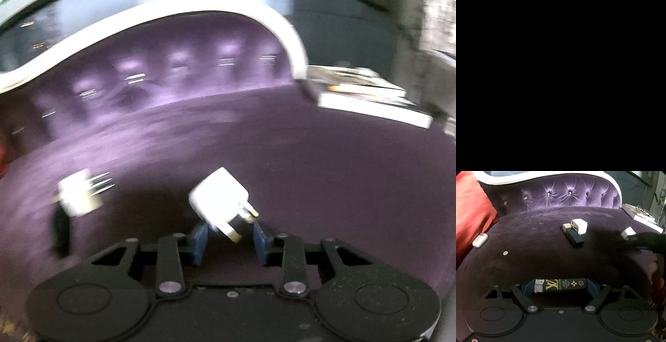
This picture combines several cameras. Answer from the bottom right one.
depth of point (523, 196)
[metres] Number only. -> 0.335
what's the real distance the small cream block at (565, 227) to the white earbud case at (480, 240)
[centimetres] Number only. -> 24.0
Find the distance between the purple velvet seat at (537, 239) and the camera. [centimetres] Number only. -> 22.4
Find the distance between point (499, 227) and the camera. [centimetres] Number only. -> 26.4
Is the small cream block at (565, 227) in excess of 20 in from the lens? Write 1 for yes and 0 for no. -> 0
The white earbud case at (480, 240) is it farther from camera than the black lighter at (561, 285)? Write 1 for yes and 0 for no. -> 1
